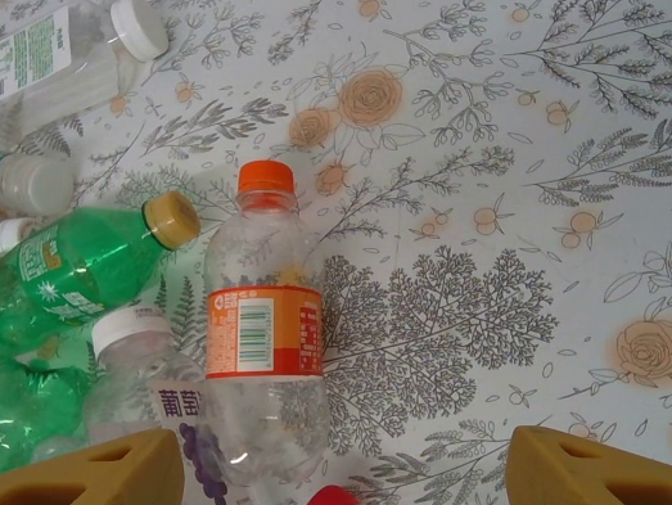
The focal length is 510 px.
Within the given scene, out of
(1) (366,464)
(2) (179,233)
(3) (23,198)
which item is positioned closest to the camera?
(1) (366,464)

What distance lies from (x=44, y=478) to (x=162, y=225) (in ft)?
0.72

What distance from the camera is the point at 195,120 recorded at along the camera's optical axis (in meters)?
0.35

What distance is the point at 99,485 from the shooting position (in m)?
0.07

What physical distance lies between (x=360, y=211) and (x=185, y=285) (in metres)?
0.12

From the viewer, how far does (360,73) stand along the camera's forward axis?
31.6 cm

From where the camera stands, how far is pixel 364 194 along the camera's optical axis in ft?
0.96

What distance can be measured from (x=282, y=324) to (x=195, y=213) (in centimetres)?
10.3

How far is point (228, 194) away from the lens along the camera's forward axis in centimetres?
32.4

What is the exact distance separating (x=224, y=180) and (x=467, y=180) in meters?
0.15

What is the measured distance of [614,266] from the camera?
0.789ft

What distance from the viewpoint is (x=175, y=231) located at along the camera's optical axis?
11.09 inches

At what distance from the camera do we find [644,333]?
0.23 meters

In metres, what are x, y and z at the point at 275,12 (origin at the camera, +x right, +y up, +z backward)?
(-0.041, 0.165, -0.352)

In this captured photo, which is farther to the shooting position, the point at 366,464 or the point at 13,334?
the point at 13,334

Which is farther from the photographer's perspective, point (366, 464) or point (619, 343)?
point (366, 464)

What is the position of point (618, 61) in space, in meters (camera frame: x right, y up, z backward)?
(0.149, 0.101, -0.267)

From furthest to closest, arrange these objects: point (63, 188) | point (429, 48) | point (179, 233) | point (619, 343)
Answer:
point (63, 188) > point (429, 48) > point (179, 233) > point (619, 343)

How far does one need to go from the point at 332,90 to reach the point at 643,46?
0.566ft

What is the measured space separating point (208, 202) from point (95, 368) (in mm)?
128

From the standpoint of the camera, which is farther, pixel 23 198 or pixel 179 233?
pixel 23 198

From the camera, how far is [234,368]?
0.735 ft

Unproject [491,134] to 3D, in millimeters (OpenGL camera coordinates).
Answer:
(85, 65, -278)
